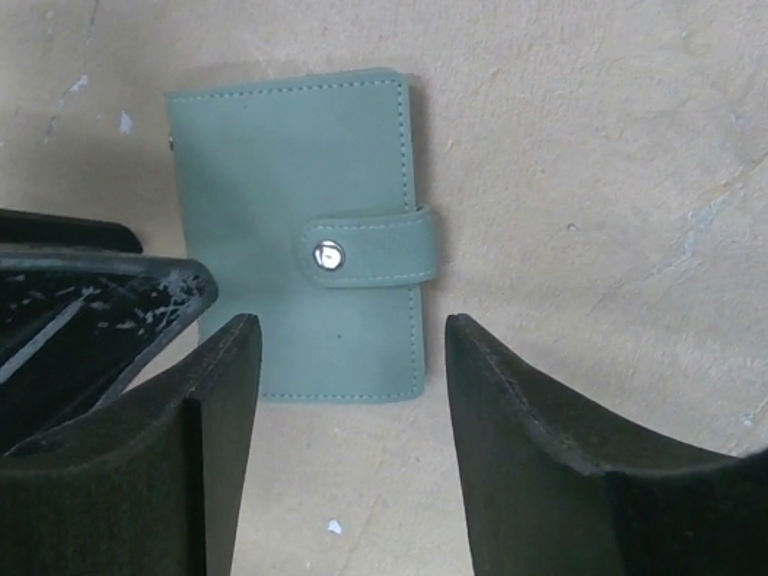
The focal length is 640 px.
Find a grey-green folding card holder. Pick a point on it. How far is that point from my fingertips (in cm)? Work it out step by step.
Where the fingertips would meet: pixel (351, 327), depth: about 15.0 cm
Grey-green folding card holder: pixel (309, 236), depth: about 19.2 cm
Ahead = object depth - fingertip depth = 19.2 - 15.0 = 4.2 cm
Right of the fingertips: about -1.3 cm
Down from the fingertips: about -2.3 cm
Straight-line distance = sqrt(ahead^2 + right^2 + down^2) = sqrt(4.2^2 + (-1.3)^2 + (-2.3)^2) = 5.0 cm
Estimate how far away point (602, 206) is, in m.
0.19
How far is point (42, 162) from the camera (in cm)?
23.0
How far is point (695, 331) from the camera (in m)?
0.19
